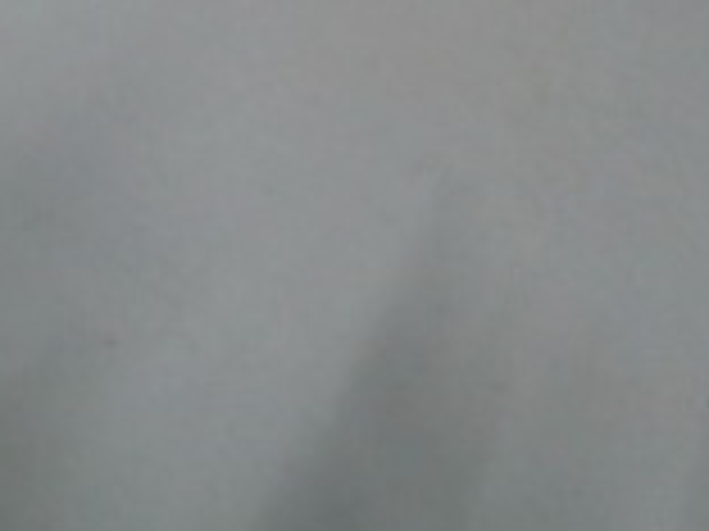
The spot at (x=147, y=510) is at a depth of 13 cm.
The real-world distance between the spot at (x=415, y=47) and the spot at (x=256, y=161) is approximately 4 cm.
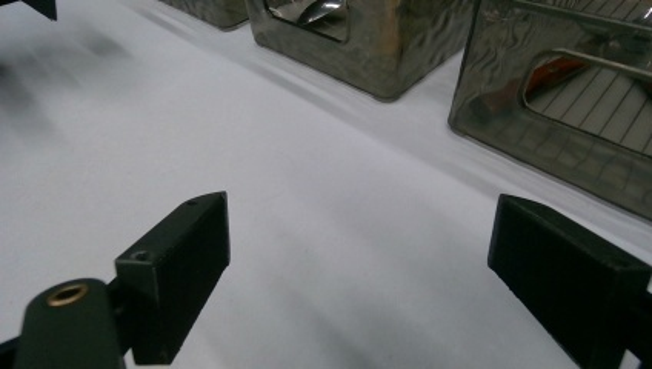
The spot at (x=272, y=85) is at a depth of 24 cm.
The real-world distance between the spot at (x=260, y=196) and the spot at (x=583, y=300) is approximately 14 cm.
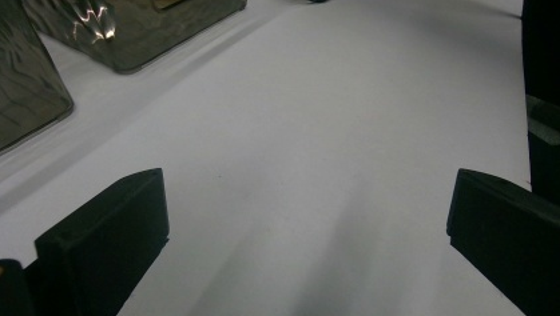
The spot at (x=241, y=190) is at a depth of 15 cm.
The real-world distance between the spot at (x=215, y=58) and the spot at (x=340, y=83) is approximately 10 cm.
